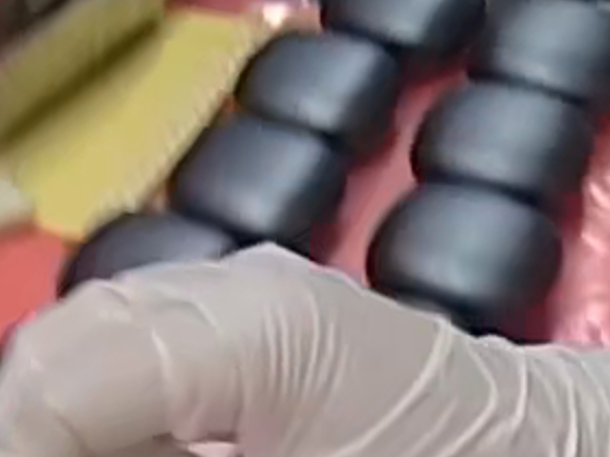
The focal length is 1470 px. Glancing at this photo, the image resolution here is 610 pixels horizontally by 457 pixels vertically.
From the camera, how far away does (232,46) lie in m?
0.555

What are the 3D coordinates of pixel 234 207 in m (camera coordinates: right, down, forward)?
(-0.023, -0.007, 0.474)

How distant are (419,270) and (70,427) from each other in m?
0.202

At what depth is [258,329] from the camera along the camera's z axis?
263 millimetres

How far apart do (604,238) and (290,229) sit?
10.3cm

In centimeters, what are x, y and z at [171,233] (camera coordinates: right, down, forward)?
(-4.2, 0.2, 45.8)

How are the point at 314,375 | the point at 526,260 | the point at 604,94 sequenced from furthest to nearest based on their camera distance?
the point at 604,94, the point at 526,260, the point at 314,375

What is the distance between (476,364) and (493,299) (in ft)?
0.547

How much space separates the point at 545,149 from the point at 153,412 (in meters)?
0.254

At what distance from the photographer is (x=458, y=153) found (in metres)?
0.486

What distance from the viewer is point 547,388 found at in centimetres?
28.6

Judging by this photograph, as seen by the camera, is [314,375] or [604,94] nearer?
[314,375]

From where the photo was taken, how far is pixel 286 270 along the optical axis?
27.6cm

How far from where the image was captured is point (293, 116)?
50.4cm

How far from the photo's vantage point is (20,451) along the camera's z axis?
0.848ft

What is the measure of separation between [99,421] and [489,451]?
7.1cm

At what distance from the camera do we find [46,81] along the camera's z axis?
0.513m

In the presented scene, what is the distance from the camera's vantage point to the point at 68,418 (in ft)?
0.853

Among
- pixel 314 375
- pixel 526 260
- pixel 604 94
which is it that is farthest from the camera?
pixel 604 94

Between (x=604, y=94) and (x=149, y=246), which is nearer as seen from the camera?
(x=149, y=246)

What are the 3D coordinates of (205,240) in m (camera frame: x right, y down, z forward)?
(-0.031, 0.004, 0.458)

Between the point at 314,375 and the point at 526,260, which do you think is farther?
the point at 526,260
